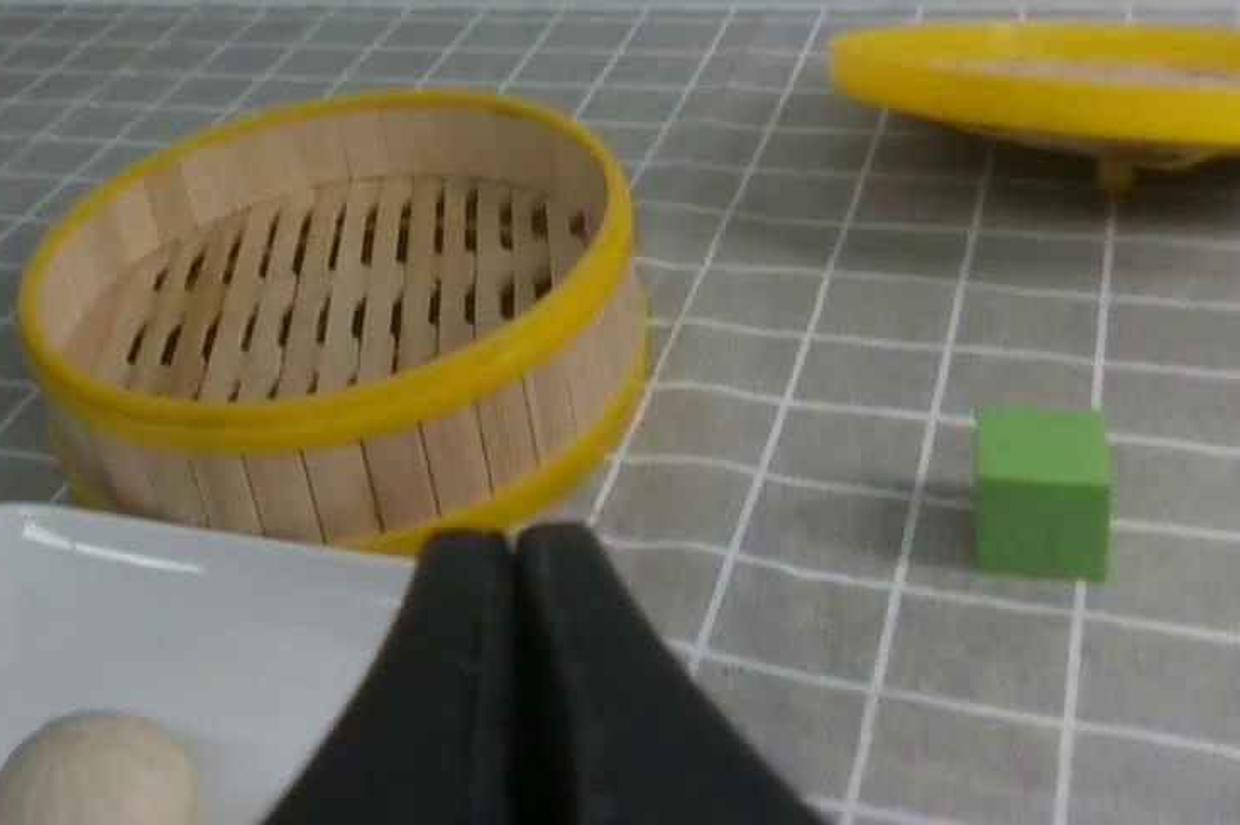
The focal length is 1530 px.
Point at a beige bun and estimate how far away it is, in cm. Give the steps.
Position in the image: (90, 770)
Opposite edges: (4, 767), (195, 767)
Size in the image = 195 - 4 = 191 px
Actual size ~ 4.6 cm
Distance = focal length * actual size / size in the image = 1530 * 4.6 / 191 = 36.8 cm
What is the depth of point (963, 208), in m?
0.622
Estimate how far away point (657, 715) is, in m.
0.086
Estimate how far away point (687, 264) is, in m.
0.613
